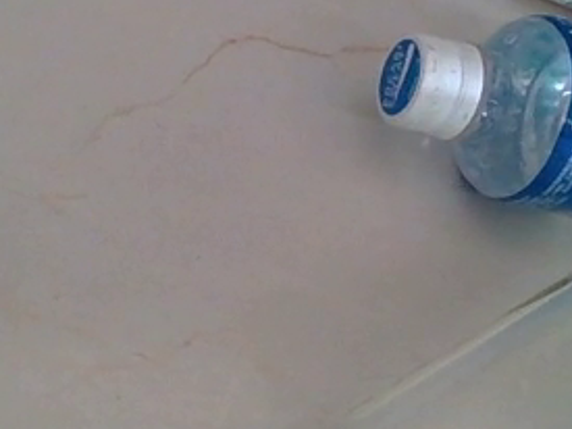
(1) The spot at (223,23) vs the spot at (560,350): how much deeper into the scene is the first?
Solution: 6.5 cm, approximately.
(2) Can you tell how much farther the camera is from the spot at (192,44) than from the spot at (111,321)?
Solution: It's 4.7 cm farther away.
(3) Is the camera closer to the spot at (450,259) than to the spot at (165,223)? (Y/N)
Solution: N
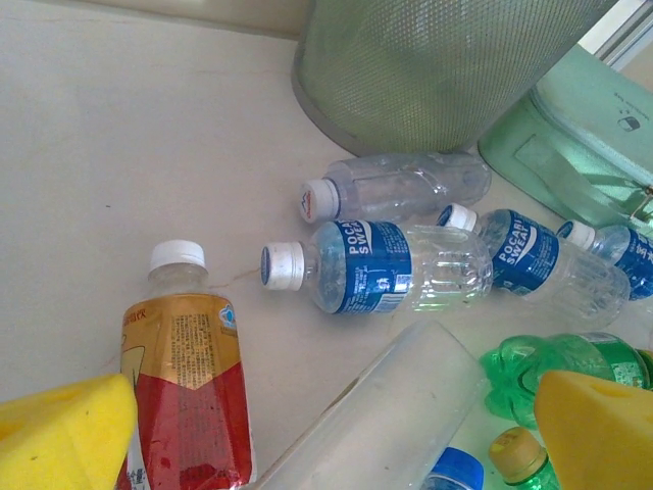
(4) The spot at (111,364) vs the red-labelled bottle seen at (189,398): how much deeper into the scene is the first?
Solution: 4.7 cm, approximately.
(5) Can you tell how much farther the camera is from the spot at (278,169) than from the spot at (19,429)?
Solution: It's 27.2 cm farther away.
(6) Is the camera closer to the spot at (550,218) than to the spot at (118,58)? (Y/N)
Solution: N
